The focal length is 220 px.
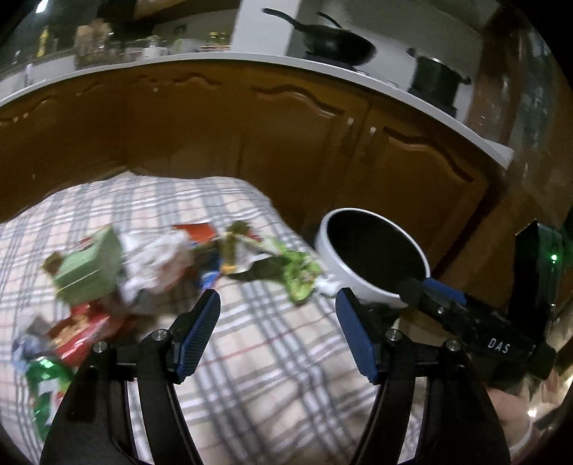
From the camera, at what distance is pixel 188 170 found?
38.22 inches

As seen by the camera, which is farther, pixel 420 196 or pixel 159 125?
pixel 159 125

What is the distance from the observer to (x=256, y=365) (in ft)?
0.587

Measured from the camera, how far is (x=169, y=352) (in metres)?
0.068

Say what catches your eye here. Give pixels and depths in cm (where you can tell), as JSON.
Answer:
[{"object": "white countertop", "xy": [322, 72], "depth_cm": 49.7}, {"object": "white-rimmed trash bin", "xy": [333, 247]}, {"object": "black wok", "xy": [333, 43]}, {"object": "green box", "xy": [86, 268], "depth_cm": 11.6}, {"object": "pot", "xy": [437, 79]}, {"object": "green wrapper", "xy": [297, 272], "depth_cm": 25.7}]

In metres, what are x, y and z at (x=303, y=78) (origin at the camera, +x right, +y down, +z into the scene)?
(0.085, -0.482, 0.547)

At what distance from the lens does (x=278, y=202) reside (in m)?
0.835

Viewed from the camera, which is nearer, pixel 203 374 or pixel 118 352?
pixel 118 352

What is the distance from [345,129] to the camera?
1.908 feet

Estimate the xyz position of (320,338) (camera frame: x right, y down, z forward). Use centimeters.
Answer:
(4.6, 10.5, 20.7)

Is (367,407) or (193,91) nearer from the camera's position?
(367,407)

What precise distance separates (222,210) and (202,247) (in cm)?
12.4

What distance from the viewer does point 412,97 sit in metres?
0.417

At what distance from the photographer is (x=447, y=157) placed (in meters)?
0.468

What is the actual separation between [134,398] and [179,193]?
0.312 metres

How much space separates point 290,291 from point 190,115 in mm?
892

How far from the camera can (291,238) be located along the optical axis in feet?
1.020

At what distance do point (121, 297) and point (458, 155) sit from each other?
77.9cm
